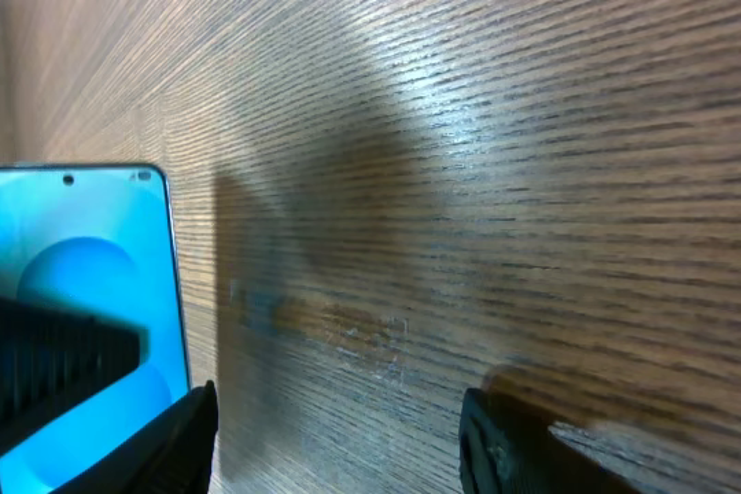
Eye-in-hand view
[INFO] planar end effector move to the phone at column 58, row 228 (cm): left by 9.0, then up by 1.8
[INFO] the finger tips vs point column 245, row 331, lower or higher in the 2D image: lower
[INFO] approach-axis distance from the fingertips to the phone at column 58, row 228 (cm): 5.8
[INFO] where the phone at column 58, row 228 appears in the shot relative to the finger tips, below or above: above
